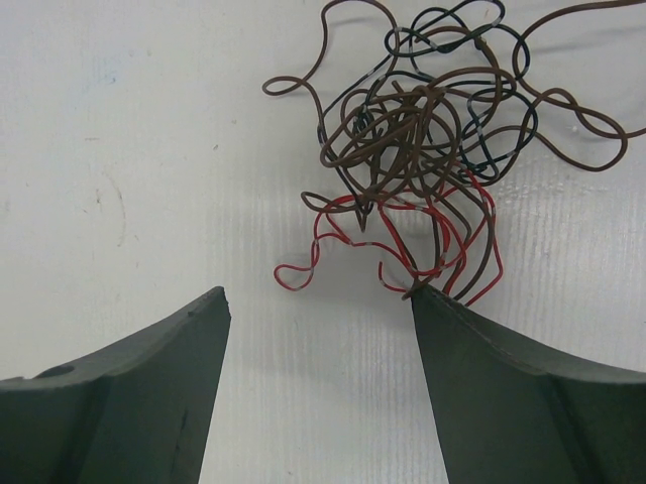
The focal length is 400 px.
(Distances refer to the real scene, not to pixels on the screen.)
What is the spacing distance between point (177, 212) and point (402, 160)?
12.8 cm

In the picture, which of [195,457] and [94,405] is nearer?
[94,405]

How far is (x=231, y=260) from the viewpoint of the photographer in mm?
212

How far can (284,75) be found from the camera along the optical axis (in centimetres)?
19.4

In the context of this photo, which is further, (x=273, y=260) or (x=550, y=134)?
(x=273, y=260)

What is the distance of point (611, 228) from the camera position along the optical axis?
6.24 inches

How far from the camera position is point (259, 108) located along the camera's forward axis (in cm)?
19.9

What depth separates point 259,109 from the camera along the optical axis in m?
0.199

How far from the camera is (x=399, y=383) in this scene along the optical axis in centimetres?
19.1

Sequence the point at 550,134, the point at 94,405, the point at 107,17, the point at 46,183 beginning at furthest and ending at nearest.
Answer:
1. the point at 46,183
2. the point at 107,17
3. the point at 550,134
4. the point at 94,405

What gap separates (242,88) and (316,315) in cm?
12.2

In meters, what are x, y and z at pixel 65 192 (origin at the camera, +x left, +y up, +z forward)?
(0.161, 0.034, 0.242)

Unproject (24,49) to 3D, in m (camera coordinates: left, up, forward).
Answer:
(0.185, 0.122, 0.242)

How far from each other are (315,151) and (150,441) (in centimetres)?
14.5

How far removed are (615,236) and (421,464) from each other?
135 millimetres

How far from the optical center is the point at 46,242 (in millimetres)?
250

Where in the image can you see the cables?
(424,132)

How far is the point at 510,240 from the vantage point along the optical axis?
6.70 inches
